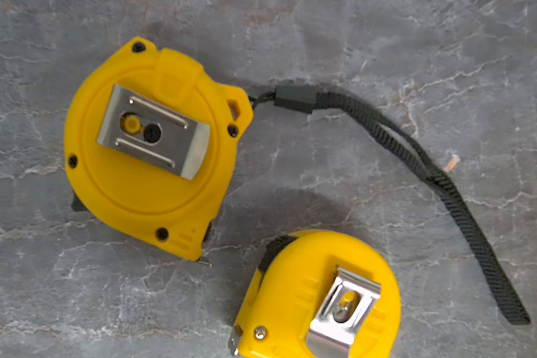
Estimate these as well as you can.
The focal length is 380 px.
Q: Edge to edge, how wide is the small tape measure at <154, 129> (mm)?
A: approx. 58 millimetres
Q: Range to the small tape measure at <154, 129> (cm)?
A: approx. 12 centimetres
